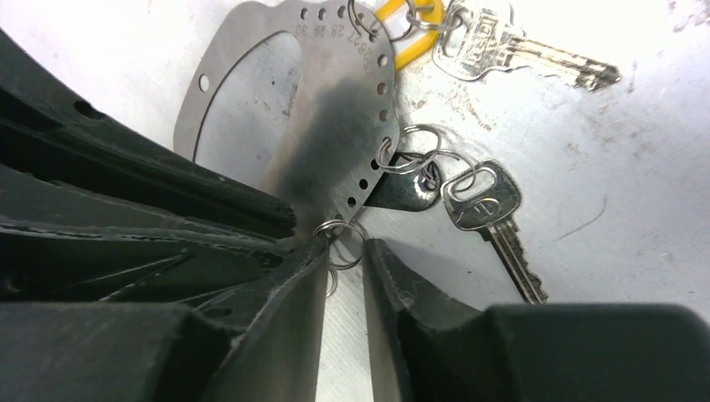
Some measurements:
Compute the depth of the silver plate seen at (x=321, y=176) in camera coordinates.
159 mm
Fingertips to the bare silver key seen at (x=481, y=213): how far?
55 mm
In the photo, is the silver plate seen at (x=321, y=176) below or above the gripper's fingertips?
above
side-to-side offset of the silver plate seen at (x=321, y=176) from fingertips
10 mm left
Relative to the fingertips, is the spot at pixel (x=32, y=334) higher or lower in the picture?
lower
